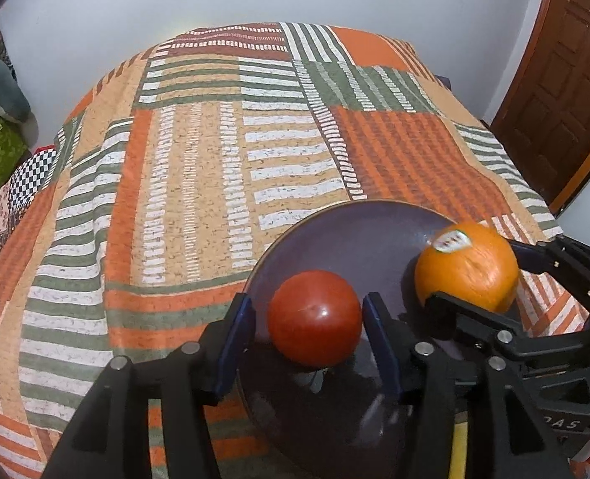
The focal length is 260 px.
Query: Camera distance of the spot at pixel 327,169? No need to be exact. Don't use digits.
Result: twenty-two centimetres
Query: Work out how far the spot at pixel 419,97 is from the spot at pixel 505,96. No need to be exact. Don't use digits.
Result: one hundred eighty-eight centimetres
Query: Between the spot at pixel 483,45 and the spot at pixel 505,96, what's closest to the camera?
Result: the spot at pixel 483,45
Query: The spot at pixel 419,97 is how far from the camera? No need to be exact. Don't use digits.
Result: thirty-two centimetres
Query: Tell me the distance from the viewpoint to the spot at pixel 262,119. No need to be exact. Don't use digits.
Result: twenty-four centimetres
